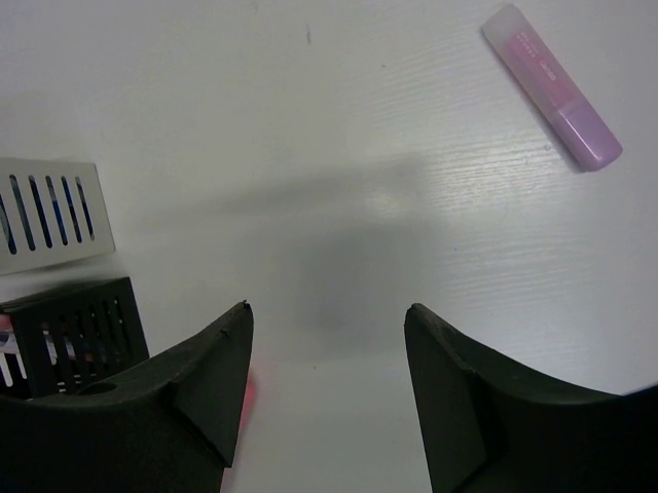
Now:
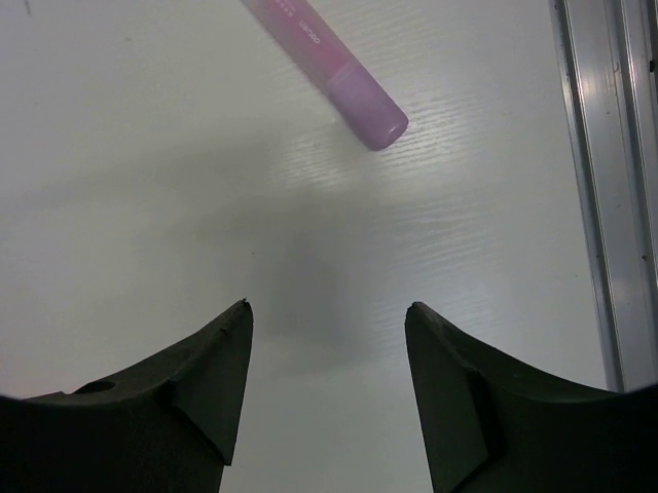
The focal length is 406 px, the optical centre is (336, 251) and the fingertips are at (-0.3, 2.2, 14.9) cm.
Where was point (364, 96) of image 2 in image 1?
[588, 126]
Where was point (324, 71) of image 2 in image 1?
[554, 102]
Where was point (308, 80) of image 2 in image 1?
[532, 108]
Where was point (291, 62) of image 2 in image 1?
[518, 92]
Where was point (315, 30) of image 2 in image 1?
[552, 69]
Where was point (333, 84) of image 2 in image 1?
[560, 114]
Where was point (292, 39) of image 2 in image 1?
[530, 75]
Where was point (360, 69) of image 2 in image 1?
[586, 104]
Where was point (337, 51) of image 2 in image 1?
[568, 88]
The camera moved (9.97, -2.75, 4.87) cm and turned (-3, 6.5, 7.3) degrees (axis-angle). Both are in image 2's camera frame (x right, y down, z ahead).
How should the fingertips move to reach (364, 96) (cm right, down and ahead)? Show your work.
Same point in image 1: (588, 126)
Lens distortion: small
Without the rotation = (588, 126) rotated by (3, -6.5, -7.3) degrees = (514, 83)
Parallax in x = 514 - 364 = 150 px
Pixels from centre = 514 - 336 = 178 px
Depth = (focal length × move right - pixels from centre × move ahead) / parallax = (406 × 9.97 - 178 × 4.87) / 150 = (4047.82 - 866.86) / 150 = 3180.96 / 150 = 21.2 cm
Right of the camera = (x - centre x) × depth / focal length = (364 - 336) × 21.2 / 406 = 1.5 cm
Down from the camera = (y - centre y) × depth / focal length = (96 - 251) × 21.2 / 406 = -8.1 cm
Offset = (right, down, depth) - fingertips = (1.5, -8.1, 21.2) - (-0.3, 2.2, 14.9) = (1.8, -10.3, 6.3) cm
If I closed now, would that point be between the fingertips? no
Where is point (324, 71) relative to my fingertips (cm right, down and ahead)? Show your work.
Same point in image 1: (554, 102)
Lens distortion: small
Without the rotation = (554, 102) rotated by (3, -6.5, -7.3) degrees = (481, 62)
Parallax in x = 481 - 324 = 157 px
Pixels from centre = 481 - 336 = 145 px
Depth = (focal length × move right - pixels from centre × move ahead) / parallax = (406 × 9.97 - 145 × 4.87) / 157 = (4047.82 - 706.15) / 157 = 3341.67 / 157 = 21.3 cm
Right of the camera = (x - centre x) × depth / focal length = (324 - 336) × 21.3 / 406 = -0.6 cm
Down from the camera = (y - centre y) × depth / focal length = (71 - 251) × 21.3 / 406 = -9.4 cm
Offset = (right, down, depth) - fingertips = (-0.6, -9.4, 21.3) - (-0.3, 2.2, 14.9) = (-0.3, -11.6, 6.4) cm
If I closed now, would that point be between the fingertips? no
